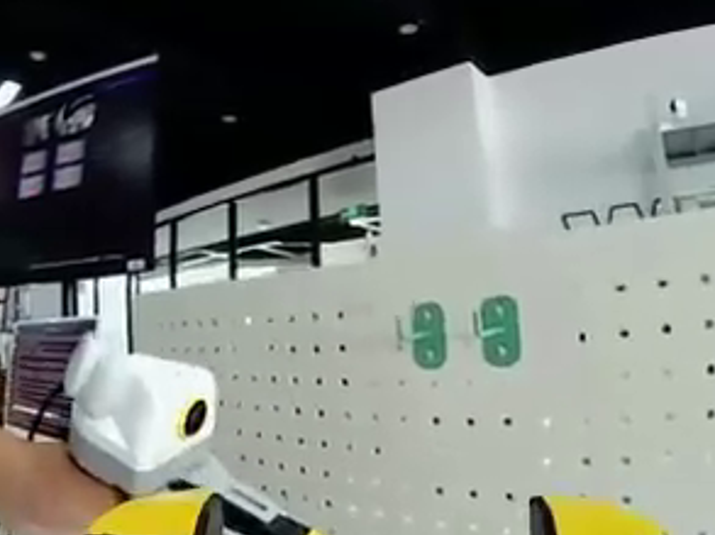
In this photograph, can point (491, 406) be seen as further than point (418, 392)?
No

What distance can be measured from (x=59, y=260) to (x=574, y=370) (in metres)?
0.76

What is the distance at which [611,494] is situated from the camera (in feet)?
0.87

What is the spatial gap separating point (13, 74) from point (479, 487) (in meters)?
3.31

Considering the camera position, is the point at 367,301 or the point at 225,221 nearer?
the point at 367,301

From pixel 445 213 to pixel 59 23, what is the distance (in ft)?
7.91

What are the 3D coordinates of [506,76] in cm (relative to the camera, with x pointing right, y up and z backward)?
(91.4, 116.9, -293.5)

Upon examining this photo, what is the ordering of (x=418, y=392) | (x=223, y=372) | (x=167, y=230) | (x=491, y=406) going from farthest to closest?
(x=167, y=230)
(x=223, y=372)
(x=418, y=392)
(x=491, y=406)

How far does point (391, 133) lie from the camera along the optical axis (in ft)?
10.32

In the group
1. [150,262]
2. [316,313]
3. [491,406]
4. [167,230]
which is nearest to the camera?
[491,406]

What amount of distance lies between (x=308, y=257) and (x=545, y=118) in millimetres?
2374

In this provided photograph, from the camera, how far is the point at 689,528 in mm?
233

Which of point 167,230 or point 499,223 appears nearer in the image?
point 499,223

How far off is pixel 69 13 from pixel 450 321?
108.72 inches

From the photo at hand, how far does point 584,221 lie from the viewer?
2.61 m

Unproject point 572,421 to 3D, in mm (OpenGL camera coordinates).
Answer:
(130, -94, -285)

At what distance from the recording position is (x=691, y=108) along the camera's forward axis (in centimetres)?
223.9

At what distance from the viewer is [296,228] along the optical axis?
4438mm

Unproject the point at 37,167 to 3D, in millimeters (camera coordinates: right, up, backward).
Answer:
(-562, 172, -770)

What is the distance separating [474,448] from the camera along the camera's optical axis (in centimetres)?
32.2

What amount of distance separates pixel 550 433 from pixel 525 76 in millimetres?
2989

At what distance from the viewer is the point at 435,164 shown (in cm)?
294.1

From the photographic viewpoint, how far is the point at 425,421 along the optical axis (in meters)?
0.34
